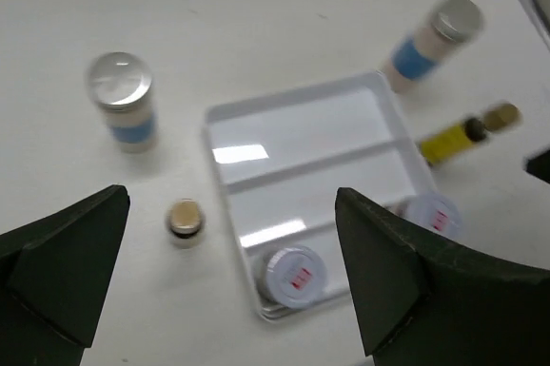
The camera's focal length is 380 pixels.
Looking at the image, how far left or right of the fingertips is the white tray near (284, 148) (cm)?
6.1 right
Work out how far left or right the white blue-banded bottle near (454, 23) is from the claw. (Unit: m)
0.251 right
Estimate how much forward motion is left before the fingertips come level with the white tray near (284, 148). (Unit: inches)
9.7
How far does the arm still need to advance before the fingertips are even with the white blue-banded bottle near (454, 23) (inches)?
12.3
